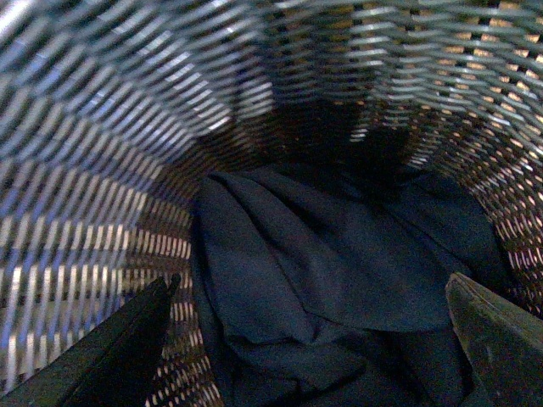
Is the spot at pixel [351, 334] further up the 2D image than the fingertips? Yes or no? No.
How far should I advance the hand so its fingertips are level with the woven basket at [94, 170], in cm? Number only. 10.5
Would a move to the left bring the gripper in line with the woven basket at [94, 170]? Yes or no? Yes.
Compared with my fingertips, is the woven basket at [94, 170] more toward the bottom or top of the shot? Top.
